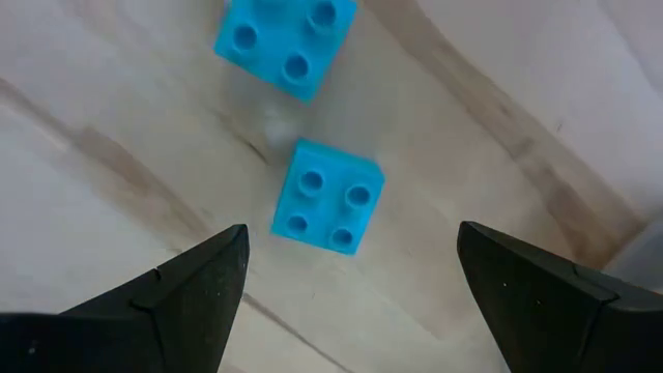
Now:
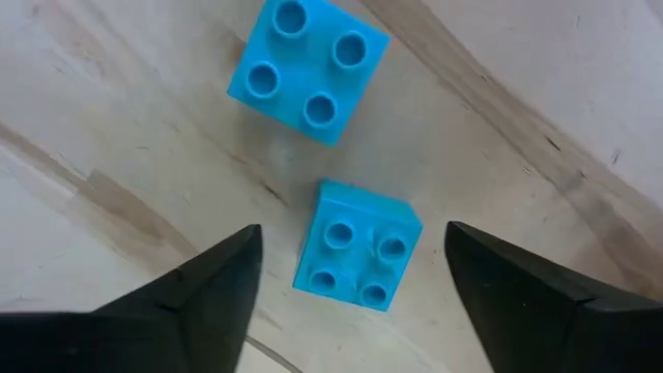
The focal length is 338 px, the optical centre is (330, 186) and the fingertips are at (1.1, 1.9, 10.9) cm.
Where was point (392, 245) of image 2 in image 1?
[358, 192]
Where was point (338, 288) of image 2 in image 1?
[309, 232]
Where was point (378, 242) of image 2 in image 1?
[346, 189]
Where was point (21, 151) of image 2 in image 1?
[17, 104]
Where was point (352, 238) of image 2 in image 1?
[323, 186]
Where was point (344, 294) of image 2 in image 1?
[315, 238]
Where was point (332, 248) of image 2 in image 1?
[304, 194]
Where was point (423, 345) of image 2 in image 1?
[387, 290]
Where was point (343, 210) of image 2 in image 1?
[316, 161]
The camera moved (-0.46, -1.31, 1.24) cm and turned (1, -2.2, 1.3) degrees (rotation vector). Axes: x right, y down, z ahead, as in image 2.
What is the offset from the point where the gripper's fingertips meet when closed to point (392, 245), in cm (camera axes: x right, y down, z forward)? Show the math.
In image 1: (358, 192)
Lens distortion: small
Without the rotation = (358, 192) rotated by (-1, 2.2, -1.3) degrees = (371, 197)
Shift in y = 197 - 245 = -48 px
Pixels from centre = 197 - 186 = 11 px
Depth = (focal length * move down - pixels from centre * move ahead) / shift = (338 * (-1.31) - 11 * 1.24) / (-48) = (-442.78 - 13.64) / (-48) = -456.42 / (-48) = 9.5 cm
Right of the camera = (x - centre x) * depth / focal length = (392 - 330) * 9.5 / 338 = 1.7 cm
Down from the camera = (y - centre y) * depth / focal length = (245 - 186) * 9.5 / 338 = 1.7 cm
From the fingertips = (right, down, depth) - fingertips = (1.7, 1.7, 9.5) - (1.1, 1.9, 10.9) = (0.6, -0.2, -1.4) cm
Would closing now pinch that exact spot? yes
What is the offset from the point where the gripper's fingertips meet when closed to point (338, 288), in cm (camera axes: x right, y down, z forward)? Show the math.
In image 1: (309, 232)
Lens distortion: small
Without the rotation = (309, 232) rotated by (-1, 2.2, -1.3) degrees = (323, 238)
Shift in y = 238 - 288 = -50 px
Pixels from centre = 238 - 186 = 52 px
Depth = (focal length * move down - pixels from centre * move ahead) / shift = (338 * (-1.31) - 52 * 1.24) / (-50) = (-442.78 - 64.48) / (-50) = -507.26 / (-50) = 10.1 cm
Right of the camera = (x - centre x) * depth / focal length = (338 - 330) * 10.1 / 338 = 0.2 cm
Down from the camera = (y - centre y) * depth / focal length = (288 - 186) * 10.1 / 338 = 3.0 cm
From the fingertips = (right, down, depth) - fingertips = (0.2, 3.0, 10.1) - (1.1, 1.9, 10.9) = (-0.9, 1.1, -0.8) cm
Would closing now pinch that exact spot? yes
